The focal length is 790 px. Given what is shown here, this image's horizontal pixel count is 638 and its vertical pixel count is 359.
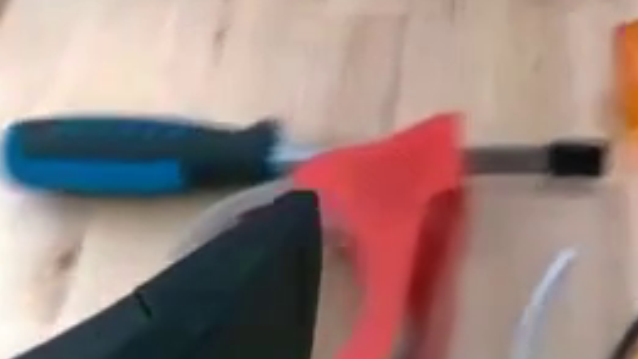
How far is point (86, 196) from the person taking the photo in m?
0.374

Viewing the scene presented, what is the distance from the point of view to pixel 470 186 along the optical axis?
0.338 m

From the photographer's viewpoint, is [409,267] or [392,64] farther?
[392,64]

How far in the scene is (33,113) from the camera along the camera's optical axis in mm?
405

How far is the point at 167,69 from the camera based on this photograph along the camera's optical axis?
0.403 meters

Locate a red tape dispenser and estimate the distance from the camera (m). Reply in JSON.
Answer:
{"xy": [389, 247], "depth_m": 0.271}

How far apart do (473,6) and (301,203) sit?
31.0cm

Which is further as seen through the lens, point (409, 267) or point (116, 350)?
point (409, 267)

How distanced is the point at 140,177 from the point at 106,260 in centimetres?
4.1

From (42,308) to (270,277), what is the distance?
0.952 feet

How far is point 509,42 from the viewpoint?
0.372 m

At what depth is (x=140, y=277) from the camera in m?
0.350

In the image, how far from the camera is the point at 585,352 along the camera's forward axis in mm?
296

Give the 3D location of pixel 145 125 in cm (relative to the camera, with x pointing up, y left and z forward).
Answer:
(2.4, 7.2, 34.9)

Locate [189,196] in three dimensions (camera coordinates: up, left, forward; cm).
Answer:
(-0.7, 5.5, 36.4)

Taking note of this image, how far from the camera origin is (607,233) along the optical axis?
1.038 feet

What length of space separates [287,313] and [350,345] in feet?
0.558

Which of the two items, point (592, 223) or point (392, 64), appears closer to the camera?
point (592, 223)
